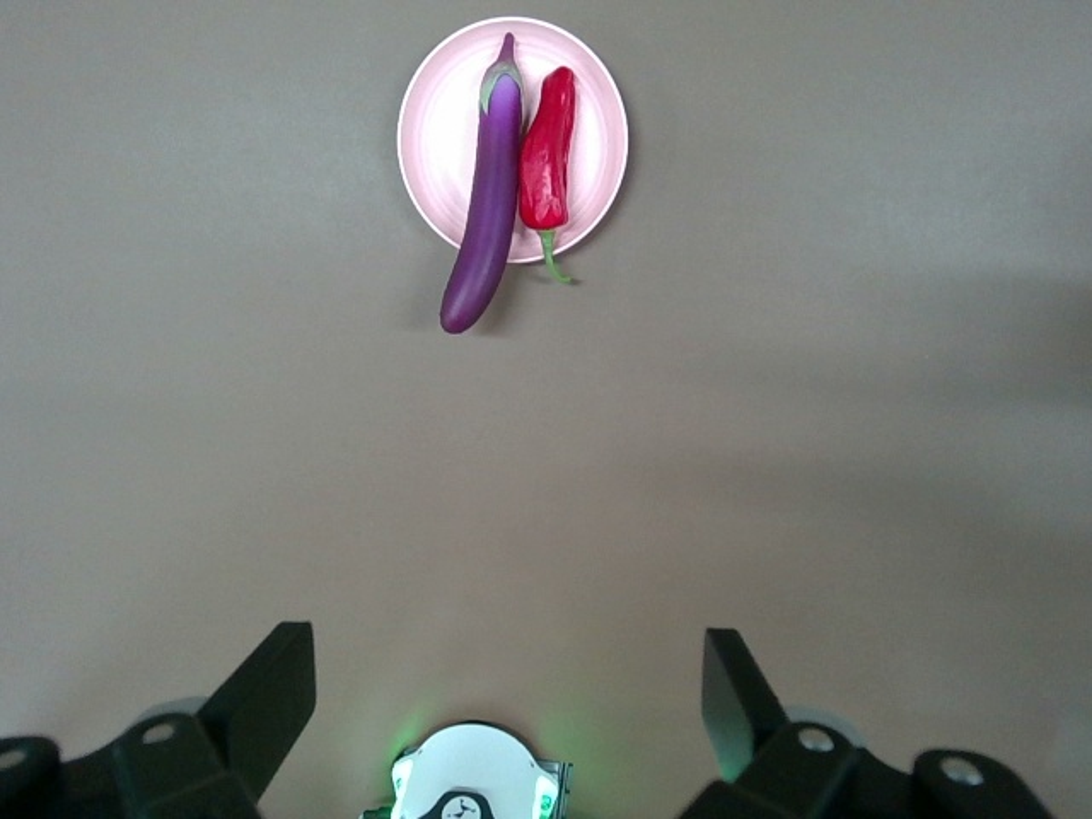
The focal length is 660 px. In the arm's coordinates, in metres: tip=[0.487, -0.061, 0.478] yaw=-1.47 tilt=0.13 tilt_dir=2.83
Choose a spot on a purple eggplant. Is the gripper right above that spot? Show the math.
Purple eggplant: at (490, 220)
Going straight down, the gripper lands at: (565, 379)
Offset right in the image ~ -0.057 m
Offset up in the image ~ 0.142 m
Image right, in the arm's axes = (cos(yaw), sin(yaw)) = (cos(-1.47), sin(-1.47)) = (0.101, -0.995)
Image up, in the arm's axes = (-sin(yaw), cos(yaw)) = (0.995, 0.101)
Move = offset right * image right + offset up * image up = -0.057 * (0.101, -0.995) + 0.142 * (0.995, 0.101) = (0.136, 0.071) m
New position = tip + move = (0.487, -0.061) + (0.136, 0.071) = (0.623, 0.010) m
Length of the move = sqrt(0.136**2 + 0.071**2) = 0.153 m
Lined up (within 0.02 m)? 0.153 >= 0.02, so no
